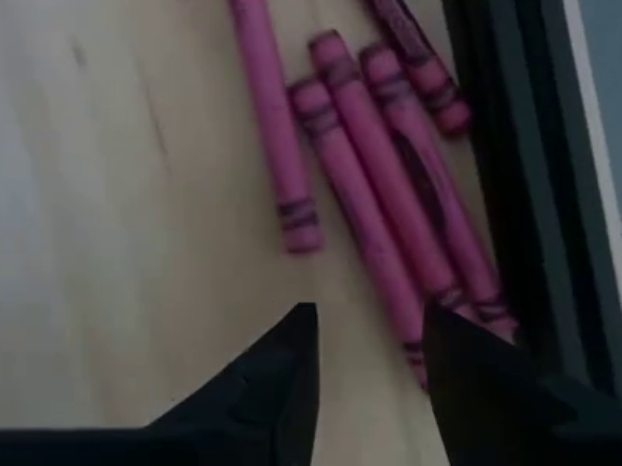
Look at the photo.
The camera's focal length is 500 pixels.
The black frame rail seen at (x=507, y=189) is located 4.9cm from the end effector's fingertips.
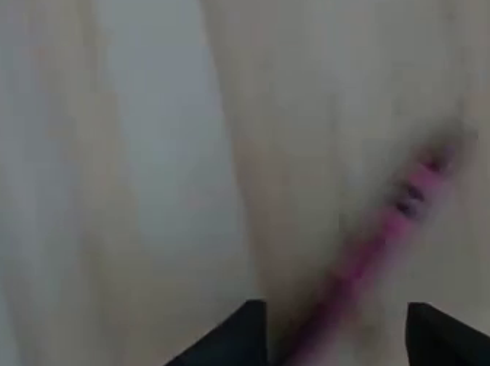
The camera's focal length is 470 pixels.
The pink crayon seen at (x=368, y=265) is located 1.4cm from the end effector's fingertips.
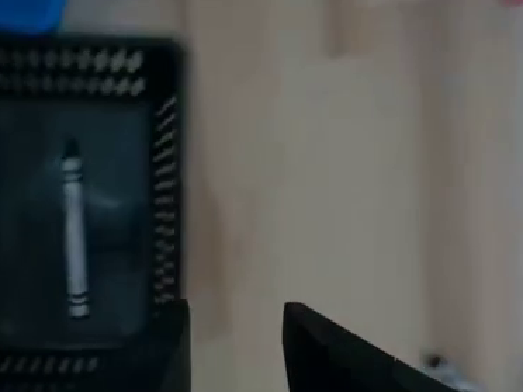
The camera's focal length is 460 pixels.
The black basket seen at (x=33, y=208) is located 15.0cm from the end effector's fingertips.
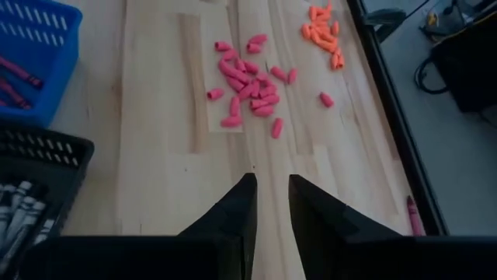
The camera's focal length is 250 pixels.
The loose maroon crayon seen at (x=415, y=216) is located 33.7cm from the end effector's fingertips.
